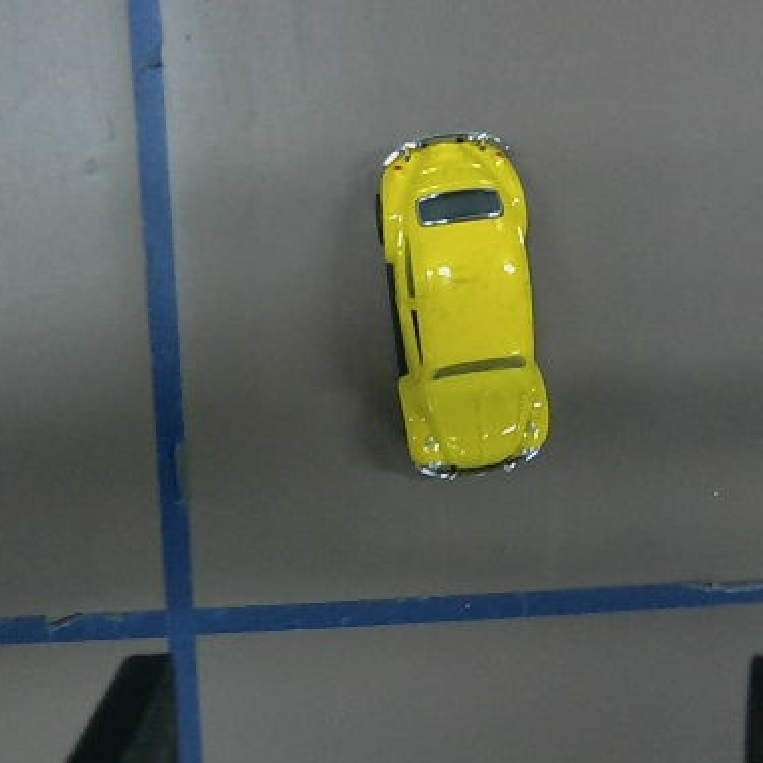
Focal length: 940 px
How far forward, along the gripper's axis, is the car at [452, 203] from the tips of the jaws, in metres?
0.126
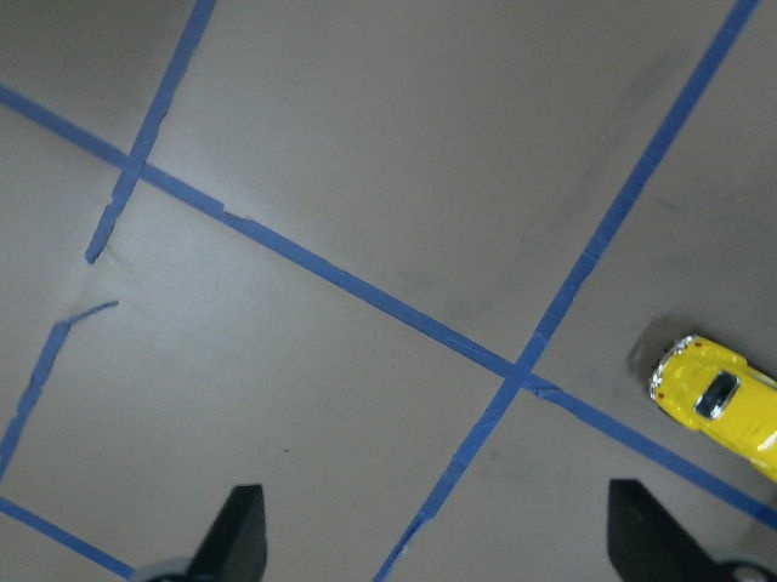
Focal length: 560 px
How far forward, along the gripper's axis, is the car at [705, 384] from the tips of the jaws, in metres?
0.130
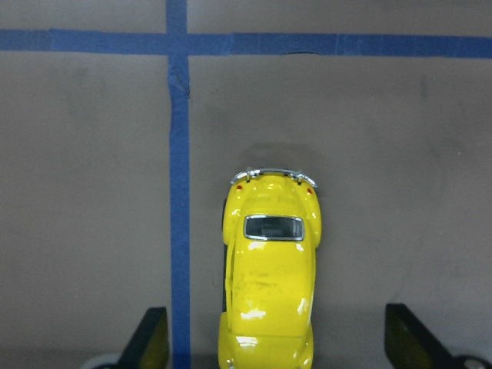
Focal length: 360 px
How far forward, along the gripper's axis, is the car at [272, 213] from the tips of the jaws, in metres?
0.006
